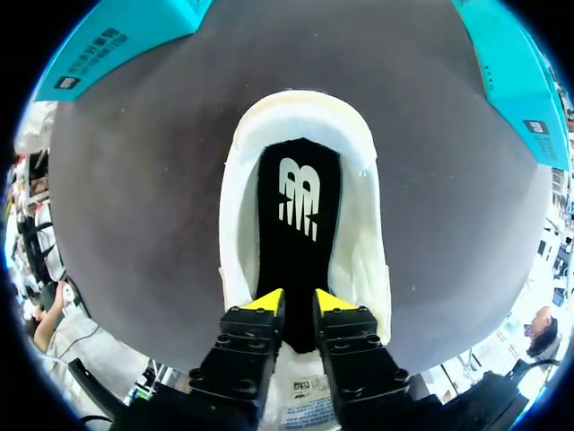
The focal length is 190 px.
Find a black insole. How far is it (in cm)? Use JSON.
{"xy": [285, 268], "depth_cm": 14.1}
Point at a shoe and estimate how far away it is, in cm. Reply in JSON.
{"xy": [300, 206], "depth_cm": 13.3}
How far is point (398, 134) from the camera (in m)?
0.155
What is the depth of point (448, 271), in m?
0.209
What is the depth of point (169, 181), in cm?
16.3
